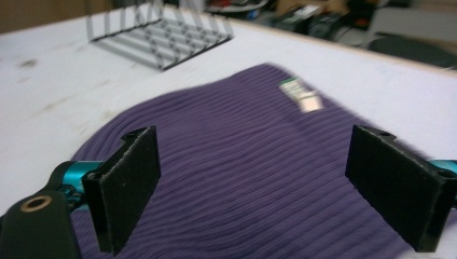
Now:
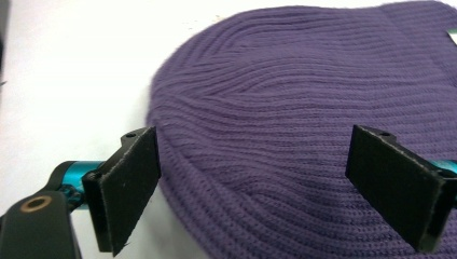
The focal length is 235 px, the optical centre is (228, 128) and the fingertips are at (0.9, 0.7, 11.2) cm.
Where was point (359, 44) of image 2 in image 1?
[224, 109]
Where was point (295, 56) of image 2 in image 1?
[175, 135]
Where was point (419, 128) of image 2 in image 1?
[275, 161]
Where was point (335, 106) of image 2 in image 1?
[213, 166]
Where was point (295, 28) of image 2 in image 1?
[173, 110]
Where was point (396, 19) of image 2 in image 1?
[244, 83]
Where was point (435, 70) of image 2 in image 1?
[277, 114]
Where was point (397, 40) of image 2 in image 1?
[249, 98]
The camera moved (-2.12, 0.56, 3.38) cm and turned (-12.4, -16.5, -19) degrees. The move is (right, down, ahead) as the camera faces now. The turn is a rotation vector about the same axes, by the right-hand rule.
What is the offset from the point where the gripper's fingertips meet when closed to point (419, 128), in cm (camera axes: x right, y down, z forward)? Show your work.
Match in image 1: (275, 161)
Lens distortion: small
Corrected for the turn = (275, 161) rotated by (12.4, 16.5, 19) degrees = (343, 138)
Shift in x = 343 − 419 = -76 px
Pixels from centre = 343 − 228 = 115 px
Depth = (focal length × move right − pixels from centre × move ahead) ÷ shift = (235 × (-2.12) − 115 × 3.38) ÷ (-76) = (-498.2 − 388.7) ÷ (-76) = -886.9 ÷ (-76) = 11.7 cm
Right of the camera = (x − centre x) × depth ÷ focal length = (419 − 228) × 11.7 ÷ 235 = 9.5 cm
Down from the camera = (y − centre y) × depth ÷ focal length = (128 − 128) × 11.7 ÷ 235 = 0.0 cm
Offset = (right, down, depth) − fingertips = (9.5, 0.0, 11.7) − (0.9, 0.7, 11.2) = (8.6, -0.7, 0.5) cm
Between the fingers? no
